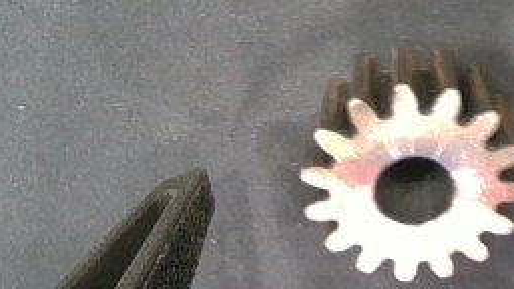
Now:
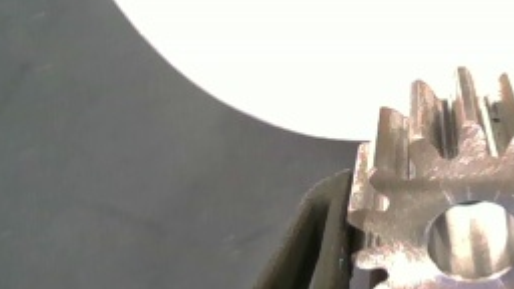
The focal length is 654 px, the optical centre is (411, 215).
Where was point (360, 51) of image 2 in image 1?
out of view
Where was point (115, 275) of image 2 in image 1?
out of view
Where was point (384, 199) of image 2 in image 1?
moved
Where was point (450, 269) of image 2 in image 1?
moved
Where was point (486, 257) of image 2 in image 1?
moved
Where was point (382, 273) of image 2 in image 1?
on the gripper
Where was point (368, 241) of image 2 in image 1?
on the gripper
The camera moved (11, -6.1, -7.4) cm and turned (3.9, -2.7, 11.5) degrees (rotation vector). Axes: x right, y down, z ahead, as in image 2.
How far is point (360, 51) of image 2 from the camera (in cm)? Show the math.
Match in image 1: out of view, so can't triangulate
Depth ≈ 16.7 cm
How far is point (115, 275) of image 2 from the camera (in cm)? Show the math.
Match in image 1: out of view, so can't triangulate
Depth ≈ 19.9 cm
